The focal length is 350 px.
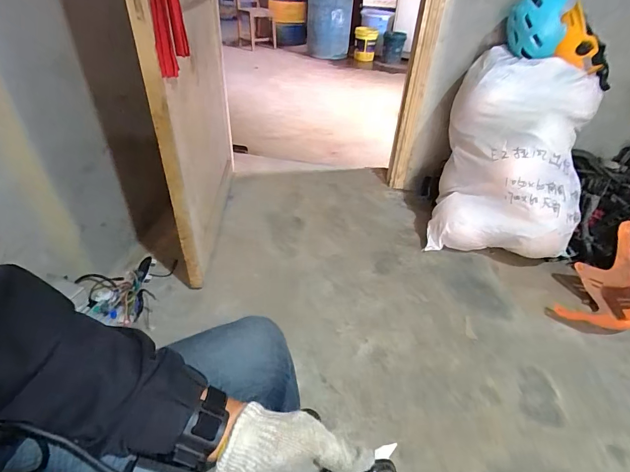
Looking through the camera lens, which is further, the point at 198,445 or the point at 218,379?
the point at 218,379

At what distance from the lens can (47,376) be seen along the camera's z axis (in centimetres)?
27.2

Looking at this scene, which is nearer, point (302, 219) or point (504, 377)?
point (504, 377)

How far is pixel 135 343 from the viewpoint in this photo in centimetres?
33.4

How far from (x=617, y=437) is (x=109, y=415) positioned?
1114 mm

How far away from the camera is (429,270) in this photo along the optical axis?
1280 millimetres

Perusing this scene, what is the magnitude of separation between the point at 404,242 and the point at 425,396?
0.635 m

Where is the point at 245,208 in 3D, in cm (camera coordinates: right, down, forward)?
(-30.1, -11.9, 153.0)

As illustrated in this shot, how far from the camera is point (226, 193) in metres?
1.559

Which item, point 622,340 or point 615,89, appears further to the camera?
point 615,89

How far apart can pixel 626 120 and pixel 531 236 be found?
68.1 centimetres

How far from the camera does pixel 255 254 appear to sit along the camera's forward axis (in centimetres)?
134.3

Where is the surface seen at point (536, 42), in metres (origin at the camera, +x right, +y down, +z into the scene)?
(0.677, -0.590, 1.077)

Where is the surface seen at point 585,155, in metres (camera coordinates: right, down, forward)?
(1.076, -0.319, 1.406)

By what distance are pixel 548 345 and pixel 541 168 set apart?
537mm

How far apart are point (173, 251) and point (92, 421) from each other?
3.863ft

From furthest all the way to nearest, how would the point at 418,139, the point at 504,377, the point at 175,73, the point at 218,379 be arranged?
the point at 418,139
the point at 504,377
the point at 175,73
the point at 218,379

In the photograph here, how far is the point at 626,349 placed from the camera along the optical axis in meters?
1.069

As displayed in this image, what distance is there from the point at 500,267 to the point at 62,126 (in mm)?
1420

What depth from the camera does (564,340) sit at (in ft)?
3.541

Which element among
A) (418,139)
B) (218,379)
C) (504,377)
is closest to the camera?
(218,379)

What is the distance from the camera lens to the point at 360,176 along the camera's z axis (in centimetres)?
172.4

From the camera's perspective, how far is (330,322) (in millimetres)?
1080
